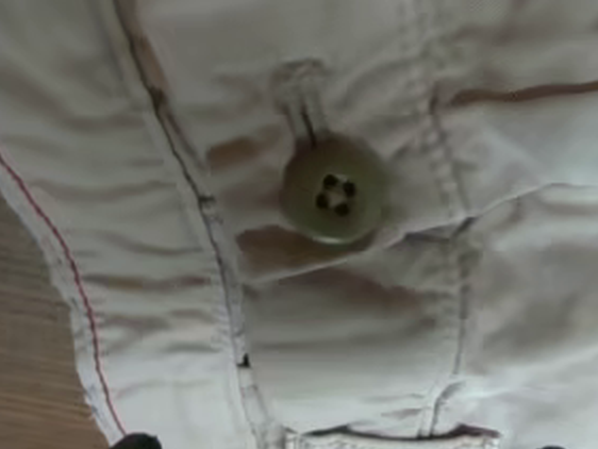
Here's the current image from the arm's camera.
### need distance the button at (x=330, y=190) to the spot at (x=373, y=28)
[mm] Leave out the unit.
35

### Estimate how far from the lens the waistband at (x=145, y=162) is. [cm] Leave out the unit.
14.1

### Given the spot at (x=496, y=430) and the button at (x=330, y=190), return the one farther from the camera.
spot at (x=496, y=430)

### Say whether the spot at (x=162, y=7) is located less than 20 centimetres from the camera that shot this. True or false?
True

